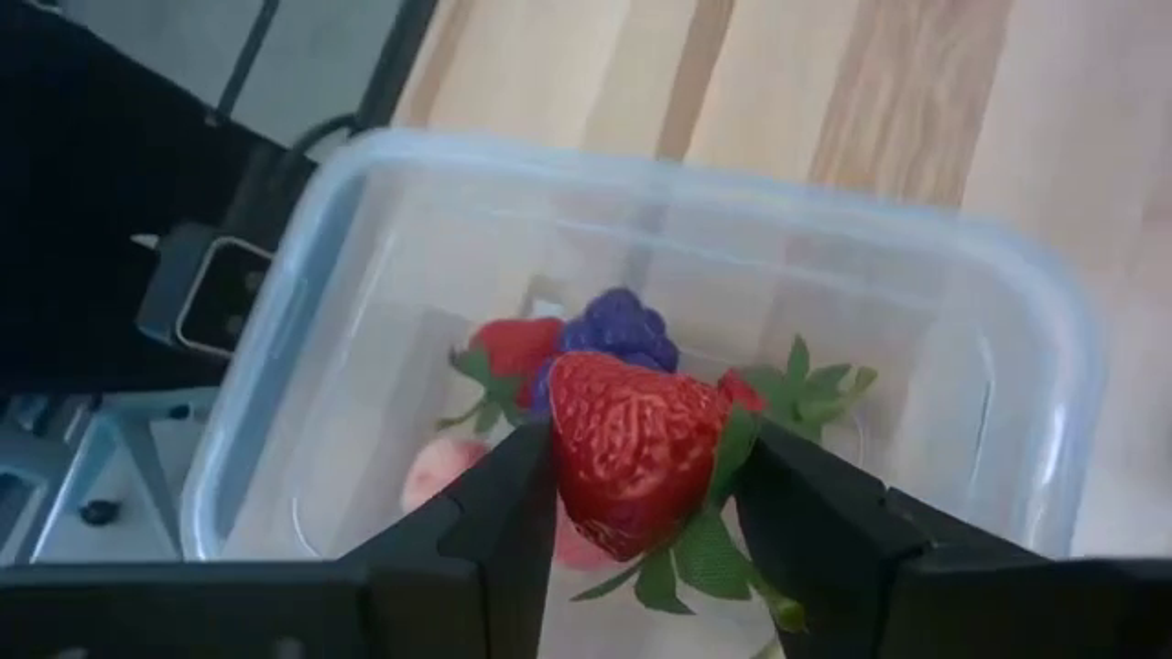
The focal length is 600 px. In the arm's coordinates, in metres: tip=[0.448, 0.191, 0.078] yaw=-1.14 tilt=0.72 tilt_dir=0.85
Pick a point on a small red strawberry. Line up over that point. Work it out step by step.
Small red strawberry: at (515, 341)
Spot straight below the gripper: (647, 433)
Offset right in the image ~ -0.053 m
Offset up in the image ~ 0.035 m
Image right, in the arm's axes = (cos(yaw), sin(yaw)) = (cos(-1.14), sin(-1.14)) = (0.418, -0.909)
Image up, in the arm's axes = (-sin(yaw), cos(yaw)) = (0.909, 0.418)
Move = offset right * image right + offset up * image up = -0.053 * (0.418, -0.909) + 0.035 * (0.909, 0.418) = (0.010, 0.063) m
New position = tip + move = (0.448, 0.191) + (0.010, 0.063) = (0.458, 0.254) m
Length of the move = sqrt(0.010**2 + 0.063**2) = 0.064 m
Already lined up (within 0.02 m)? 0.064 >= 0.02, so no
